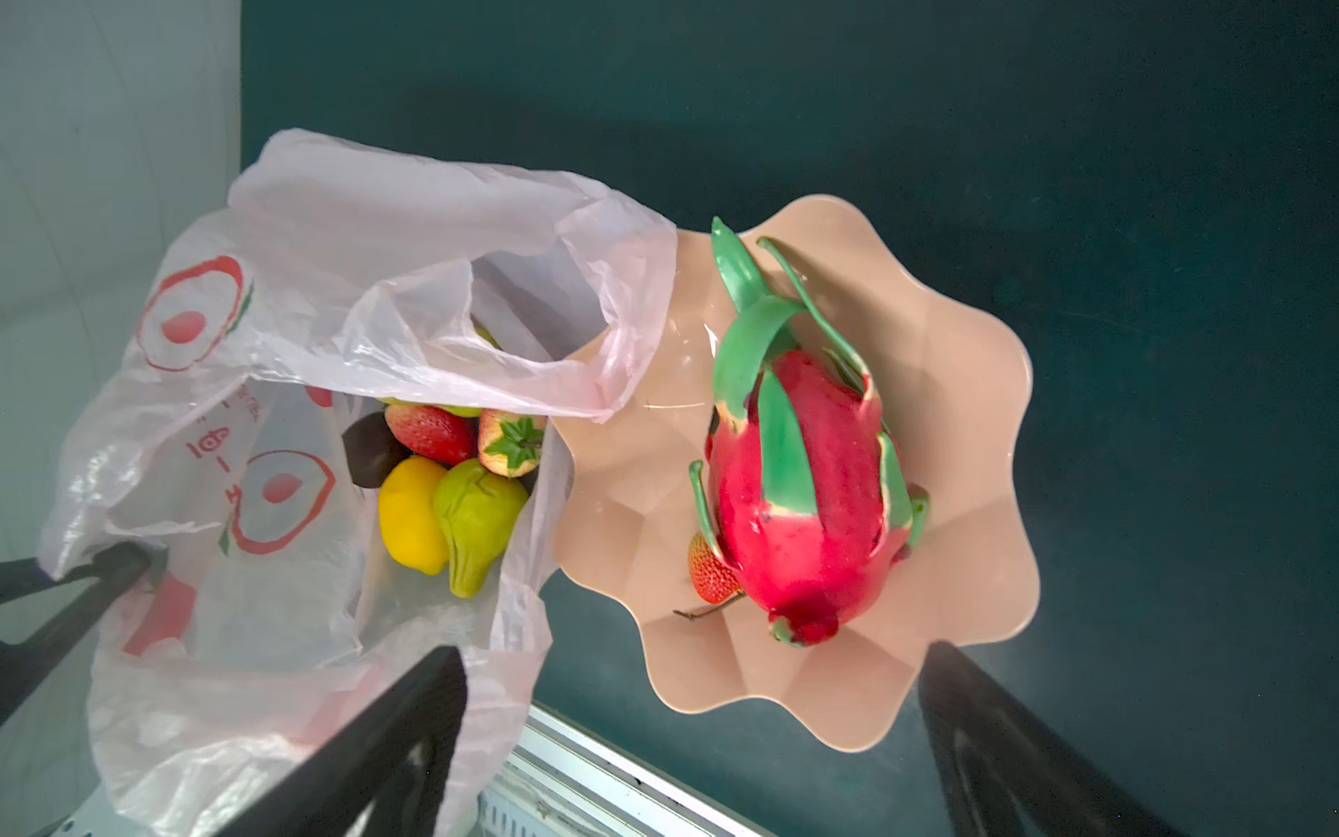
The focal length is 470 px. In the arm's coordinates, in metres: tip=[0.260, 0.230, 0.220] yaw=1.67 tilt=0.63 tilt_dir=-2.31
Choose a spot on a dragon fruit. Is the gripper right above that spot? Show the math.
Dragon fruit: at (811, 515)
Spot straight below the gripper: (782, 545)
Gap right in the image ≈ 0.011 m
Gap up in the image ≈ 0.011 m
Image right, in the arm's axes = (cos(yaw), sin(yaw)) = (cos(1.67), sin(1.67)) = (-0.099, 0.995)
Image up, in the arm's axes = (-sin(yaw), cos(yaw)) = (-0.995, -0.099)
Move = gap right × image right + gap up × image up = 0.011 × (-0.099, 0.995) + 0.011 × (-0.995, -0.099) = (-0.012, 0.010) m
Goal = tip + move = (0.260, 0.230) + (-0.012, 0.010) = (0.248, 0.240) m
Distance to move = √((-0.012)² + 0.010²) = 0.016 m
Lined up (within 0.02 m)? 0.016 < 0.02, so yes
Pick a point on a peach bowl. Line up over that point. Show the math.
Peach bowl: at (950, 364)
Spot straight below the gripper: (782, 545)
Gap right in the image ≈ 0.059 m
Gap up in the image ≈ 0.065 m
Image right, in the arm's axes = (cos(yaw), sin(yaw)) = (cos(1.67), sin(1.67)) = (-0.099, 0.995)
Image up, in the arm's axes = (-sin(yaw), cos(yaw)) = (-0.995, -0.099)
Move = gap right × image right + gap up × image up = 0.059 × (-0.099, 0.995) + 0.065 × (-0.995, -0.099) = (-0.071, 0.052) m
Goal = tip + move = (0.260, 0.230) + (-0.071, 0.052) = (0.189, 0.282) m
Distance to move = √((-0.071)² + 0.052²) = 0.088 m
Lined up before the move (within 0.02 m)? 0.088 ≥ 0.02, so no
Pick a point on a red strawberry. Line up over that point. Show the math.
Red strawberry: at (708, 579)
Spot straight below the gripper: (782, 545)
Gap right in the image ≈ -0.057 m
Gap up in the image ≈ -0.044 m
Image right, in the arm's axes = (cos(yaw), sin(yaw)) = (cos(1.67), sin(1.67)) = (-0.099, 0.995)
Image up, in the arm's axes = (-sin(yaw), cos(yaw)) = (-0.995, -0.099)
Move = gap right × image right + gap up × image up = -0.057 × (-0.099, 0.995) + (-0.044) × (-0.995, -0.099) = (0.049, -0.052) m
Goal = tip + move = (0.260, 0.230) + (0.049, -0.052) = (0.309, 0.178) m
Distance to move = √(0.049² + (-0.052)²) = 0.071 m
Lined up before the move (within 0.02 m)? 0.071 ≥ 0.02, so no
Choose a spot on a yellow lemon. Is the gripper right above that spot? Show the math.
Yellow lemon: at (411, 533)
Spot straight below the gripper: (782, 545)
Gap right in the image ≈ -0.300 m
Gap up in the image ≈ -0.045 m (measured in the arm's xy plane; from this camera angle, the point appears above the landing spot)
Image right, in the arm's axes = (cos(yaw), sin(yaw)) = (cos(1.67), sin(1.67)) = (-0.099, 0.995)
Image up, in the arm's axes = (-sin(yaw), cos(yaw)) = (-0.995, -0.099)
Move = gap right × image right + gap up × image up = -0.300 × (-0.099, 0.995) + (-0.045) × (-0.995, -0.099) = (0.074, -0.294) m
Goal = tip + move = (0.260, 0.230) + (0.074, -0.294) = (0.334, -0.064) m
Distance to move = √(0.074² + (-0.294)²) = 0.303 m
Lined up (within 0.02 m)? 0.303 ≥ 0.02, so no
